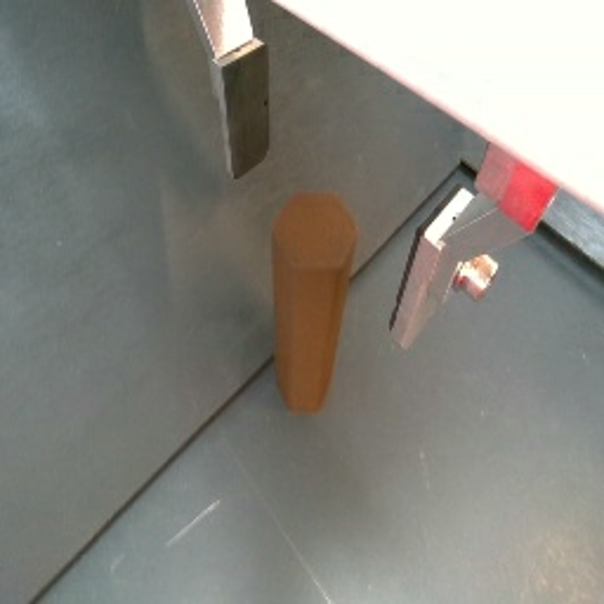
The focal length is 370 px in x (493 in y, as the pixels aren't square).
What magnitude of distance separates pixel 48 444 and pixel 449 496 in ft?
0.645

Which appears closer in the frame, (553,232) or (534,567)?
(534,567)

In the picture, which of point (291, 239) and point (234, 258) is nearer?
point (291, 239)

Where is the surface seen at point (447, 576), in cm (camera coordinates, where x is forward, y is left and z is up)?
(17.9, -7.4, -10.0)

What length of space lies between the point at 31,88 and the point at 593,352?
1.070 feet

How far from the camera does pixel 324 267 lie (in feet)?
0.433

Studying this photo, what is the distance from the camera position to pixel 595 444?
210 millimetres

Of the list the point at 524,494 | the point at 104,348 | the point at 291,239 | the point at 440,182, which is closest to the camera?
the point at 291,239

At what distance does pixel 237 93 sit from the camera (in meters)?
0.116

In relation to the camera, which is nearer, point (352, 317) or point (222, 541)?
point (222, 541)

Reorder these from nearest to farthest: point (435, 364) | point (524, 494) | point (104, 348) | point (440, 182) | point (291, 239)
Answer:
point (291, 239)
point (104, 348)
point (524, 494)
point (435, 364)
point (440, 182)

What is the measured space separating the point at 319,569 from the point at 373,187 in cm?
17.9

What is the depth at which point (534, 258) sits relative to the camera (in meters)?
0.270

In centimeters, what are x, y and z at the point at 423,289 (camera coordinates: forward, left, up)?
(11.0, -3.8, 0.4)

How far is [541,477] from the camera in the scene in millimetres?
201

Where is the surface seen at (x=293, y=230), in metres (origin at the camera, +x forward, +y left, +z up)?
(0.139, 0.000, 0.021)

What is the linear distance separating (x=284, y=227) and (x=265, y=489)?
110mm

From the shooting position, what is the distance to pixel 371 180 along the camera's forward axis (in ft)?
0.824

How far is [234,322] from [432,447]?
0.403ft

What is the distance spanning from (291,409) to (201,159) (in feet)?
0.371

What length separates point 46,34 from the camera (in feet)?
0.498

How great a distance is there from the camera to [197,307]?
19.3 centimetres

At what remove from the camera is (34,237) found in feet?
0.505
